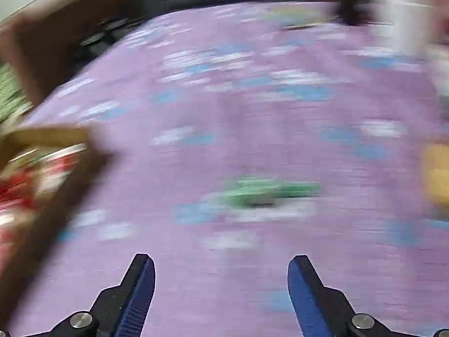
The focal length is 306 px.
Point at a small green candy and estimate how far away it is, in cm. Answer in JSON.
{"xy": [264, 192], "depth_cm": 24.7}
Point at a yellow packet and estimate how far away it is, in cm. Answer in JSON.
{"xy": [443, 177], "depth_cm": 20.1}
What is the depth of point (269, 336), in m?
0.169
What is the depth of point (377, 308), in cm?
16.3
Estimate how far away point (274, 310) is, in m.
0.181
